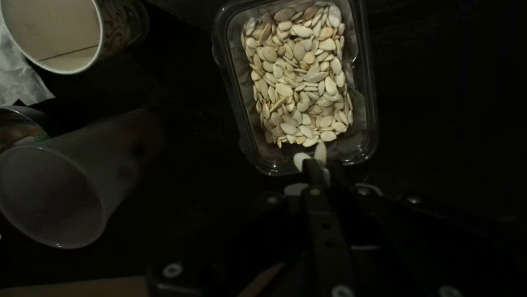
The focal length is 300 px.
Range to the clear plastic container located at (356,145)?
33.8 cm
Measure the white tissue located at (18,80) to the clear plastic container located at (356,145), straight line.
42.7 cm
